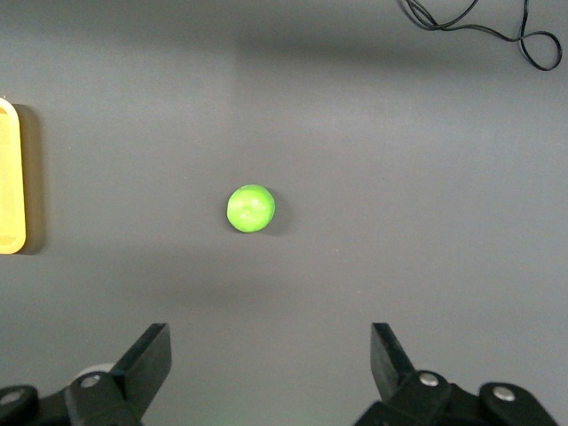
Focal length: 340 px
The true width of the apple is 0.08 m.
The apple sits 0.53 m from the camera.
